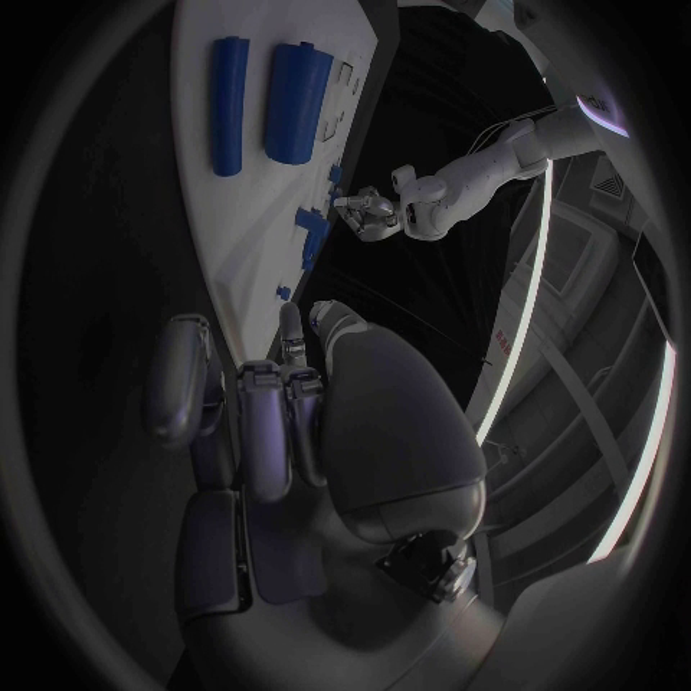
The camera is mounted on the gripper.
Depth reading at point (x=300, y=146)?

9.2 cm.

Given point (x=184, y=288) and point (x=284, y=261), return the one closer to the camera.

Point (x=184, y=288).

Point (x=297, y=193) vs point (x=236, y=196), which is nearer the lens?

Point (x=236, y=196).

